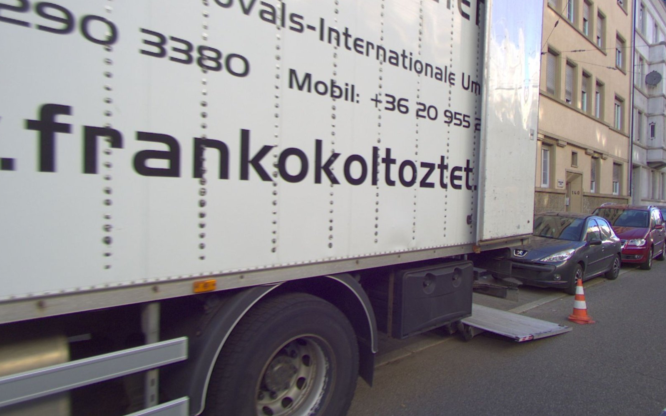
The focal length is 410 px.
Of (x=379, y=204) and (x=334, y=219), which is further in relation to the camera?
(x=379, y=204)

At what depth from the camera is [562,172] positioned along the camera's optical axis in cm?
1663

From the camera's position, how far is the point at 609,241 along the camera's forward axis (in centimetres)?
846

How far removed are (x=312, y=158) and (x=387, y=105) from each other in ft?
2.42

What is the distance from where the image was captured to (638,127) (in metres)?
24.4

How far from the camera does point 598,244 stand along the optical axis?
313 inches

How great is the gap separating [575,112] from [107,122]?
1935 cm

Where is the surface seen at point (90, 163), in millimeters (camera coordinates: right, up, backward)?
(-981, 174, -1697)

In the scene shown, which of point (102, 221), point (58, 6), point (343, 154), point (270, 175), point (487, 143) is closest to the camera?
point (58, 6)

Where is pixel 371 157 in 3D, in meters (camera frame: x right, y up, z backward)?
(0.26, 0.32, -2.72)

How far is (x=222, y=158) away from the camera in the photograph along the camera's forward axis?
2045 mm

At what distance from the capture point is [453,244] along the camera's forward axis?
338 centimetres

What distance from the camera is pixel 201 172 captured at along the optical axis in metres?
1.96

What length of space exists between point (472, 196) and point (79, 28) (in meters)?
3.01

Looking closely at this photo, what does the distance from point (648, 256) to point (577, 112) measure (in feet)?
29.9

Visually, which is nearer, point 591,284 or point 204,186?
point 204,186

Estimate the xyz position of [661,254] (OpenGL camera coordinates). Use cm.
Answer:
(1006, -138, -1237)

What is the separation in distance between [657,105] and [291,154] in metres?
32.7

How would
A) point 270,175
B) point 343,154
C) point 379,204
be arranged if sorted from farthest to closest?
point 379,204, point 343,154, point 270,175

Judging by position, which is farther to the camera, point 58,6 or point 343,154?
point 343,154

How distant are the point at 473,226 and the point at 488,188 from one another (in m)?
0.34

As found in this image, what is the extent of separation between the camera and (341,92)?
97.9 inches

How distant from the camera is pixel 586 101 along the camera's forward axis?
18.8 meters
